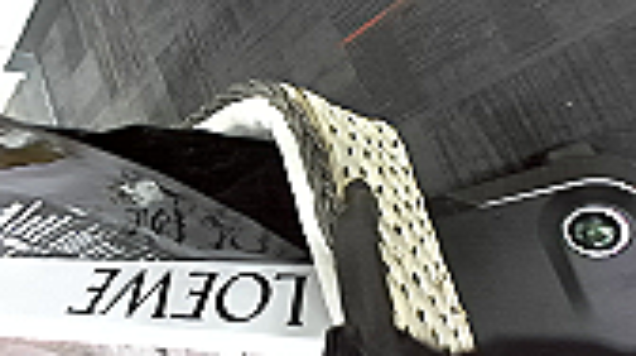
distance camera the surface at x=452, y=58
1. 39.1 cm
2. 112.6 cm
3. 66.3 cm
3
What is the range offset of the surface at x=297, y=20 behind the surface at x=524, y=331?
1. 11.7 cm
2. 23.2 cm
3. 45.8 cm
3
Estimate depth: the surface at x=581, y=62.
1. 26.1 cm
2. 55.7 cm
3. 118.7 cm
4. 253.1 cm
2
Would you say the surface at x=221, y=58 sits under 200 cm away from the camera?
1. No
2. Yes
2
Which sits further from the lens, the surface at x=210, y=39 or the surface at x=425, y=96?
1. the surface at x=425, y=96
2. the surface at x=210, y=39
2
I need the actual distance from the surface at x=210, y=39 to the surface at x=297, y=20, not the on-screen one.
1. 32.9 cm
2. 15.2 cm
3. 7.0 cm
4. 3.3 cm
1
